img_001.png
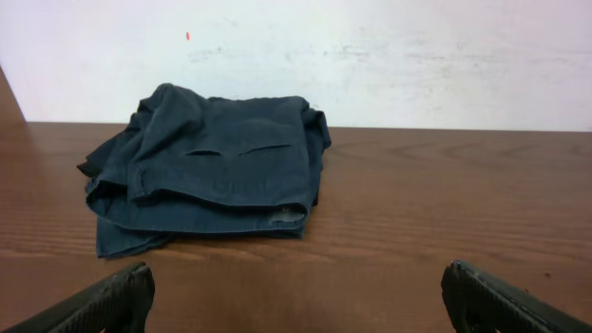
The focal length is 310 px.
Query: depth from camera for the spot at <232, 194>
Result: 28 centimetres
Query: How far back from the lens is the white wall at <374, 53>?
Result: 56 centimetres
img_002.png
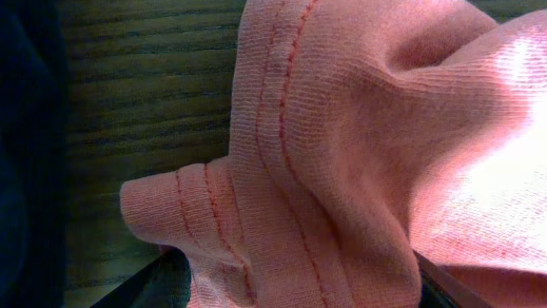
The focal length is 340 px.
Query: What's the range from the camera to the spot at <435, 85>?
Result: 8 centimetres
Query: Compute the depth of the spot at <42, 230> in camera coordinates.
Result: 8 centimetres
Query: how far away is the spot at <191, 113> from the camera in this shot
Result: 9 centimetres
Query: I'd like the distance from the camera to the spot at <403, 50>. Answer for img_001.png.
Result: 55 centimetres
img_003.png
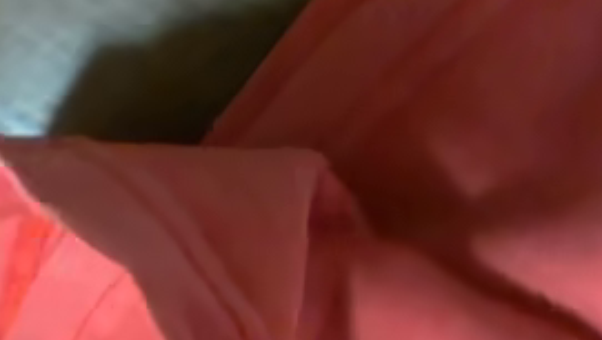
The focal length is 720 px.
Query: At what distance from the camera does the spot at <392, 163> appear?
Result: 13 centimetres
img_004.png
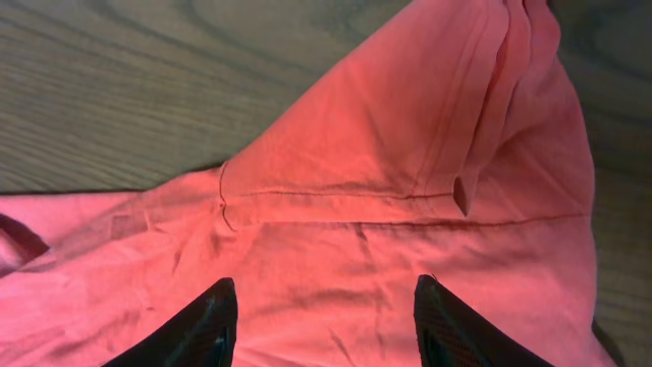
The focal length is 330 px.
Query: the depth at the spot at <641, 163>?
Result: 17 centimetres
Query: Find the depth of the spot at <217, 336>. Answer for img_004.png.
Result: 8 centimetres
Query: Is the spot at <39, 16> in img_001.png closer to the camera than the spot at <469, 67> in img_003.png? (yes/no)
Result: no
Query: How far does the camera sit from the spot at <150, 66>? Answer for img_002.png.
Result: 9 centimetres
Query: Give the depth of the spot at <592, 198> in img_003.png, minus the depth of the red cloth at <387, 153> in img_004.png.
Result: -5 centimetres
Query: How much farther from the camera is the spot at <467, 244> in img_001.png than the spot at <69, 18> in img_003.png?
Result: 21 centimetres
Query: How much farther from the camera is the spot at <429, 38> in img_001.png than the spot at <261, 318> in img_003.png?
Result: 45 centimetres
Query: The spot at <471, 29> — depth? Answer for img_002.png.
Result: 9 centimetres
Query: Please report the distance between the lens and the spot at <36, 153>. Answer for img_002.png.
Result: 8 centimetres
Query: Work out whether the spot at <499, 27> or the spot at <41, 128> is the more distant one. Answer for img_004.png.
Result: the spot at <41, 128>
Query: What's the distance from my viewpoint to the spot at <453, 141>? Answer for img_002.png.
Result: 9 centimetres
